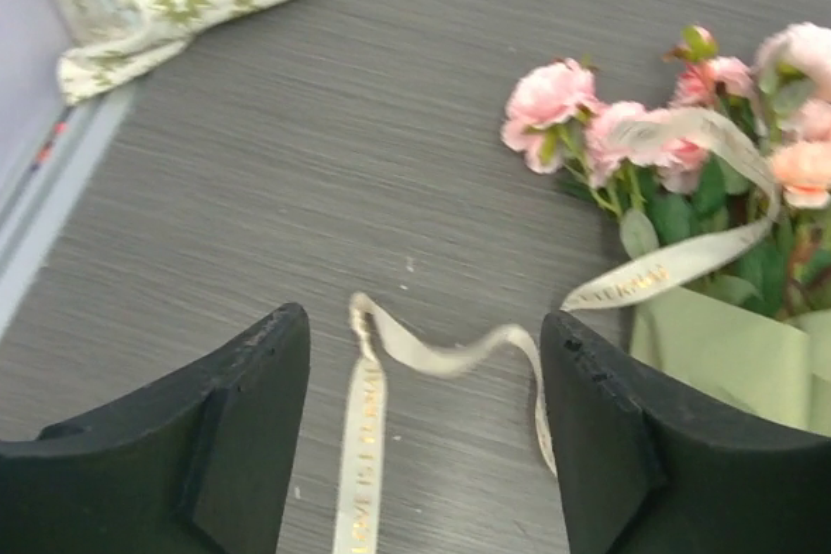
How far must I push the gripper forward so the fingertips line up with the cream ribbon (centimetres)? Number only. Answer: 15.9
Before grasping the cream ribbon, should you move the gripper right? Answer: Yes
